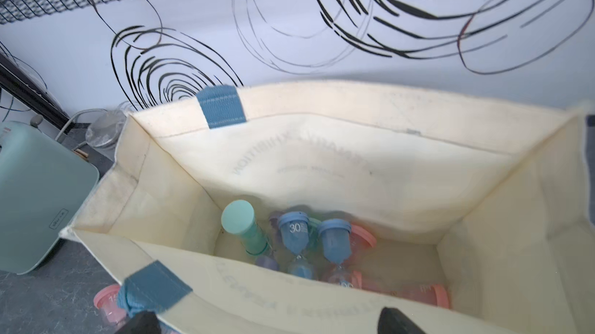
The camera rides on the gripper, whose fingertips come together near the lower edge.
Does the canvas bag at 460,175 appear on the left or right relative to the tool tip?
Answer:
right
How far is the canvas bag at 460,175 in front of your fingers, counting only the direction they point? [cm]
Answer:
11.5 centimetres
